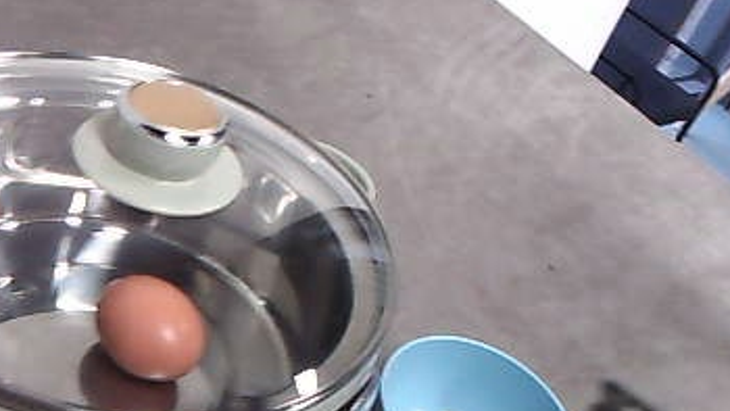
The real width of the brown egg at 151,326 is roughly 0.05 m.
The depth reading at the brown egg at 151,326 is 0.44 m.
